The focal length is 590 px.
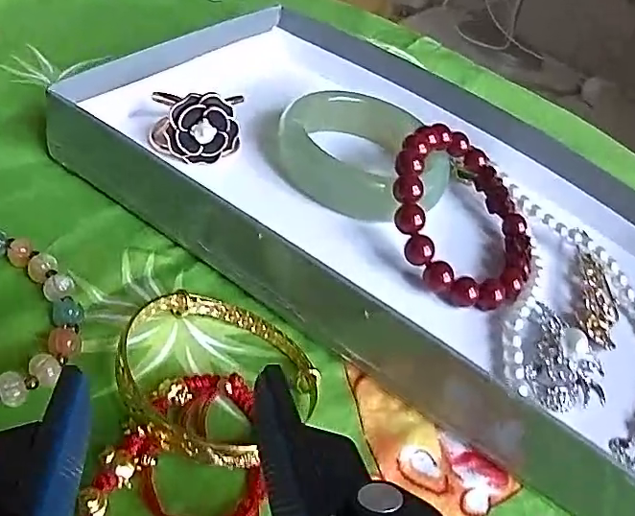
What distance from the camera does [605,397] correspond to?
19.6cm

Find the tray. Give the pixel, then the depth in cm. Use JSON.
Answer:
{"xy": [264, 260], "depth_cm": 18.4}

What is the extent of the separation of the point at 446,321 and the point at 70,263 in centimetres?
13.5

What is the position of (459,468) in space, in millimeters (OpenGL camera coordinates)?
(47, -64, -173)

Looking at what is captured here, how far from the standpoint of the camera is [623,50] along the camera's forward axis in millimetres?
906

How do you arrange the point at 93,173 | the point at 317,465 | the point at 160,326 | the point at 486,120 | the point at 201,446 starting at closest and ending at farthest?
1. the point at 317,465
2. the point at 201,446
3. the point at 160,326
4. the point at 93,173
5. the point at 486,120

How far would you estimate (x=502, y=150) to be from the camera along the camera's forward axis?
298mm

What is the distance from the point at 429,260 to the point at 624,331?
105 millimetres

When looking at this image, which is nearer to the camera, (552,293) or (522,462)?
(522,462)

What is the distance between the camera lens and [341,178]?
0.760 feet

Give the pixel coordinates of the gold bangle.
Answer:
[216, 341]

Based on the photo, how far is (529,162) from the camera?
29.4cm

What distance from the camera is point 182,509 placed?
5.55 inches

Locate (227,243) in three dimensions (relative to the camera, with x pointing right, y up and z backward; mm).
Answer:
(-29, 5, -189)

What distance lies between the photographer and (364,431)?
17.4 cm

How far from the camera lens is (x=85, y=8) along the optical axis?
1.112 ft

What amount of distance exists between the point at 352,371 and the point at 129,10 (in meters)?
0.287

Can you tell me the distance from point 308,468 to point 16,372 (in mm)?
101

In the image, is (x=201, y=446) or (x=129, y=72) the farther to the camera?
(x=129, y=72)
